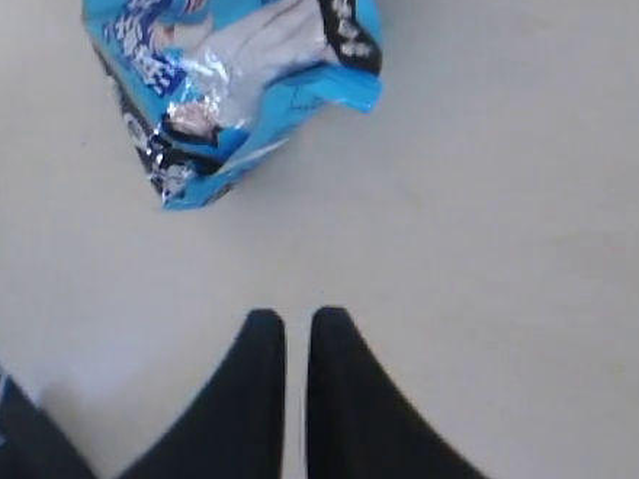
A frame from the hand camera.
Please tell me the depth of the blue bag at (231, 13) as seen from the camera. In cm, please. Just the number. 19.7
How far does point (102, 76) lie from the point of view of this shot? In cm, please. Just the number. 37.2
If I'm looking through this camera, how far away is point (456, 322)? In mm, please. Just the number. 217
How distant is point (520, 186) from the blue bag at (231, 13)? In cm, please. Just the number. 9.3
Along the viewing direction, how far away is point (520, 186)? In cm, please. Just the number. 19.2
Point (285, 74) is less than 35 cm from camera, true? Yes.
